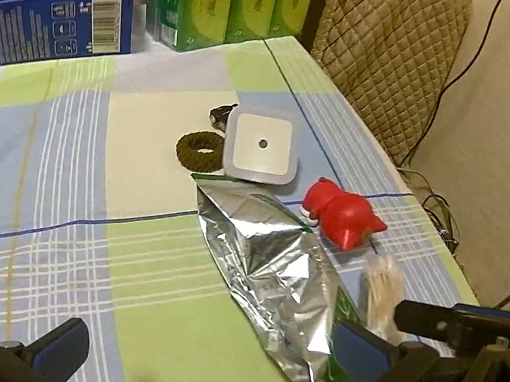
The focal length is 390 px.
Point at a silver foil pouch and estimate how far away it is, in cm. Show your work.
Location: (278, 271)
Edge pixels: (233, 296), (323, 249)
Size in pixels = √((323 - 233)² + (296 - 249)²) = 102 px
Physical size ≈ 7.0 cm
Depth = focal length · physical size / size in pixels = 390 · 7.0 / 102 = 26.8 cm
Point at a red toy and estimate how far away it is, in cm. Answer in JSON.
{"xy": [344, 215], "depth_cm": 29.0}
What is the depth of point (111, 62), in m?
0.44
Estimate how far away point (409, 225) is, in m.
0.35
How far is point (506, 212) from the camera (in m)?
0.67
